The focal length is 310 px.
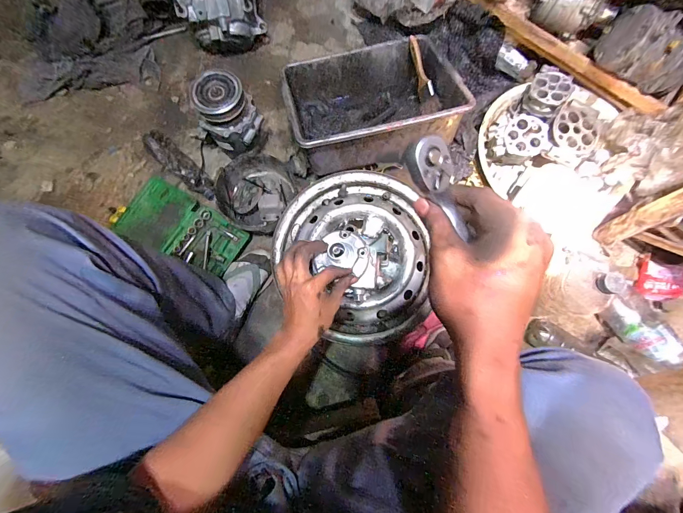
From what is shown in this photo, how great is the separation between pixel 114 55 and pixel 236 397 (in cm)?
101.1

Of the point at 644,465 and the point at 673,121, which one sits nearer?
the point at 644,465

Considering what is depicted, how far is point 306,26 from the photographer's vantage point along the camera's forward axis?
0.941 metres

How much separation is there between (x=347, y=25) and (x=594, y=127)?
714mm

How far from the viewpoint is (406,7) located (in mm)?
840

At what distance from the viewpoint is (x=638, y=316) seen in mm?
665

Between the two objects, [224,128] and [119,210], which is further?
[119,210]

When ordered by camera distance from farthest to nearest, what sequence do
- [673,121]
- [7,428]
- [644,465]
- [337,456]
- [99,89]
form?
1. [99,89]
2. [673,121]
3. [337,456]
4. [7,428]
5. [644,465]

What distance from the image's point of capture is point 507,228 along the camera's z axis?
0.209 m

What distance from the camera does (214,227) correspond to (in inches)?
30.76

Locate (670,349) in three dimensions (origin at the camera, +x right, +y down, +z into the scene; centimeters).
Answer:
(67.6, 19.2, 64.6)

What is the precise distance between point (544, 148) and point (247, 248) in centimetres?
75.4

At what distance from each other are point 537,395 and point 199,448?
1.107ft

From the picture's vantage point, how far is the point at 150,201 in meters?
0.816

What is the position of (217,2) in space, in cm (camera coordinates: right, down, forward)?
(-31.0, -63.4, 78.5)

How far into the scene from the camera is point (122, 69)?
87.2 centimetres

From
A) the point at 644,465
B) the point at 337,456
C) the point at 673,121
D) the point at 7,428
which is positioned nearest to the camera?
the point at 644,465

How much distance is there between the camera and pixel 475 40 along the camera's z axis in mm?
797

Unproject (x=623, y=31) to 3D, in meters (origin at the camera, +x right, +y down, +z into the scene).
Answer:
(0.585, -0.467, 0.654)

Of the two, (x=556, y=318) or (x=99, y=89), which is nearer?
(x=556, y=318)

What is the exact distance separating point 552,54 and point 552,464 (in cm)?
90.1

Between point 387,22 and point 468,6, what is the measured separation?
0.215 metres

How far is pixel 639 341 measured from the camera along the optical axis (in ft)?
2.175
